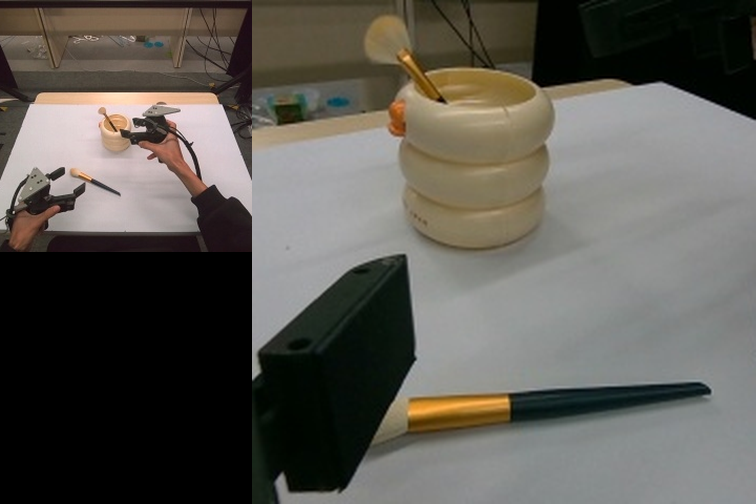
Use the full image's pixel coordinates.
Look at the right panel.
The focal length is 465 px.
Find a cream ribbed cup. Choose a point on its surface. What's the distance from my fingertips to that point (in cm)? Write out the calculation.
Where the fingertips would meet: pixel (590, 278), depth ≈ 11.4 cm
Cream ribbed cup: pixel (472, 173), depth ≈ 28.1 cm
Forward = object depth - fingertip depth = 28.1 - 11.4 = 16.7 cm
Right of the fingertips ≈ -5.7 cm
Down from the fingertips ≈ -5.3 cm
Total distance = √(forward² + right² + down²) = √(16.7² + (-5.7)² + (-5.3)²) = 18.4 cm
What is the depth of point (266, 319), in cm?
25.2
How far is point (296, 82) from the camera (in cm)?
144.2
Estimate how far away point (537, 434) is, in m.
0.21
